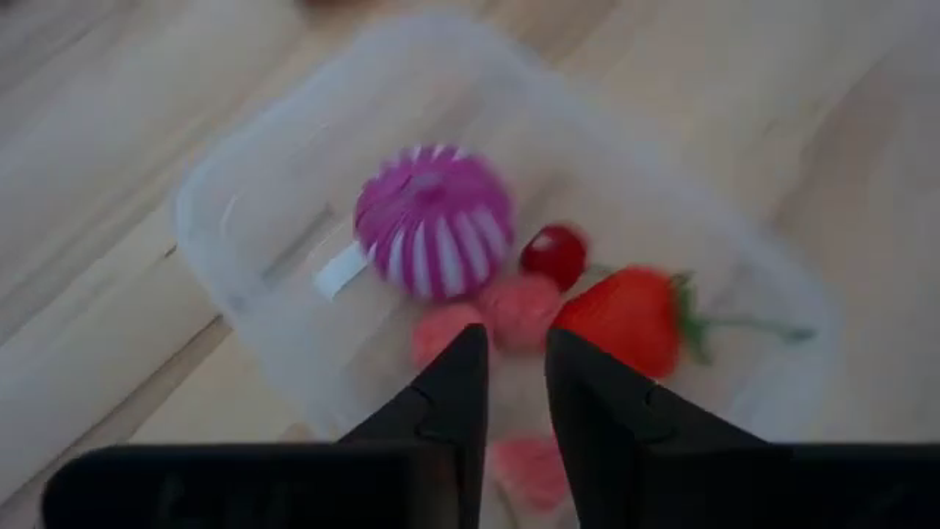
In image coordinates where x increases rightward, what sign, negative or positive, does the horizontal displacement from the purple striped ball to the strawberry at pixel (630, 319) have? positive
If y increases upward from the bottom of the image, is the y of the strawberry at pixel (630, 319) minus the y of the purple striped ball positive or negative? negative
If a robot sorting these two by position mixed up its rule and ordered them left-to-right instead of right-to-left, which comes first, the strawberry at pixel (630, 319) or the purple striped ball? the purple striped ball
